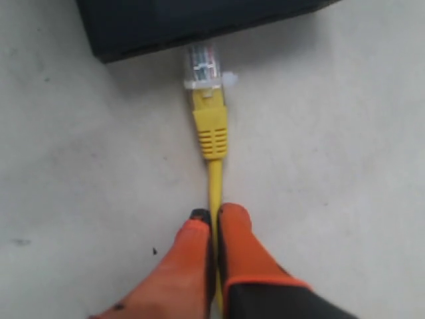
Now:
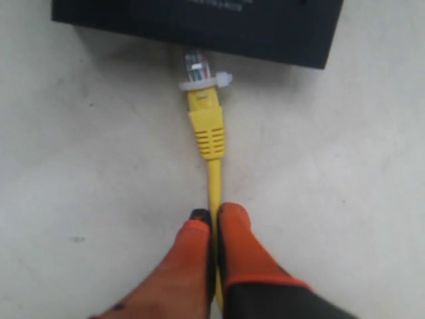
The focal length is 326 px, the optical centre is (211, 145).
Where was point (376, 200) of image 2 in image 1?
[359, 204]
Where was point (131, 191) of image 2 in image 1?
[89, 184]
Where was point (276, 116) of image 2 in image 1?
[249, 105]
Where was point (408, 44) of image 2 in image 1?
[377, 38]
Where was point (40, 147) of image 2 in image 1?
out of view
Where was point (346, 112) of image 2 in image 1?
[321, 105]
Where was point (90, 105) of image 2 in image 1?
[46, 82]
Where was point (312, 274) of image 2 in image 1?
hidden
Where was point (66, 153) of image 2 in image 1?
[15, 136]
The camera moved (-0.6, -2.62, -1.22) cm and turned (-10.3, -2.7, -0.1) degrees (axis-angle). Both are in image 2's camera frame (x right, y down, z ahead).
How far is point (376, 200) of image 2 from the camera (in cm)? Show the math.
In image 1: (359, 204)
Lens distortion: small
Without the rotation = (359, 204) rotated by (10.3, 2.7, 0.1) degrees = (375, 146)
Disparity in y = 146 - 200 = -54 px
Pixels from centre = 146 - 145 = 1 px
Depth = (focal length × move down - pixels from centre × move ahead) / disparity = (326 × (-2.62) - 1 × (-1.22)) / (-54) = (-854.12 - (-1.22)) / (-54) = -852.9 / (-54) = 15.8 cm
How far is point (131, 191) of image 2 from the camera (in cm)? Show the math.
In image 1: (89, 184)
Lens distortion: small
Without the rotation = (89, 184) rotated by (10.3, 2.7, 0.1) degrees = (107, 125)
Disparity in y = 125 - 191 = -66 px
Pixels from centre = 125 - 145 = -20 px
Depth = (focal length × move down - pixels from centre × move ahead) / disparity = (326 × (-2.62) - (-20) × (-1.22)) / (-66) = (-854.12 - 24.4) / (-66) = -878.52 / (-66) = 13.3 cm
